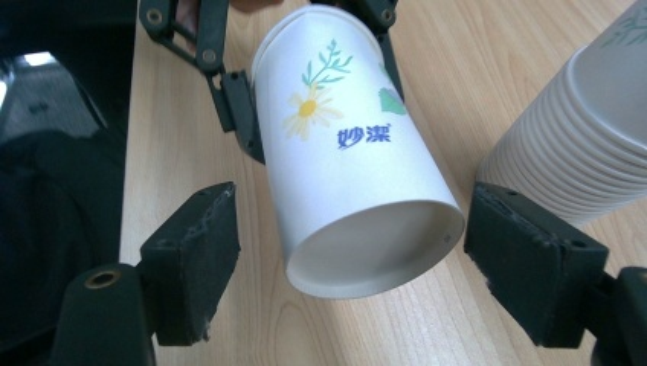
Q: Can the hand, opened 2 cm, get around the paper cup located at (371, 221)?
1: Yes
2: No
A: 2
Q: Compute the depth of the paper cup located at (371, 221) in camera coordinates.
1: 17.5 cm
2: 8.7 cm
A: 2
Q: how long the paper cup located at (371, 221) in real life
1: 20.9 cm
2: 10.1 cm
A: 2
